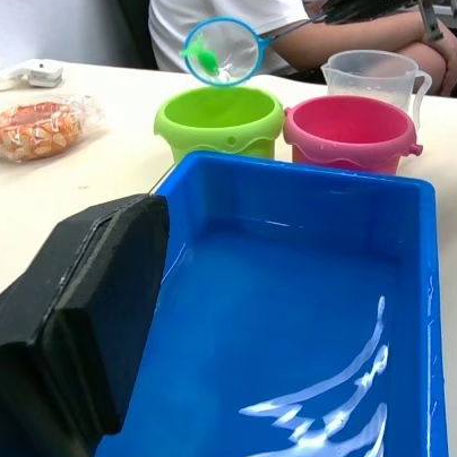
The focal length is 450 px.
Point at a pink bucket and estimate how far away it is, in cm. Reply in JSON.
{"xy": [336, 131], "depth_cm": 43.2}
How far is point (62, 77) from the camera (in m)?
0.711
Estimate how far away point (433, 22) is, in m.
0.385
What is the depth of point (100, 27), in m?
0.882
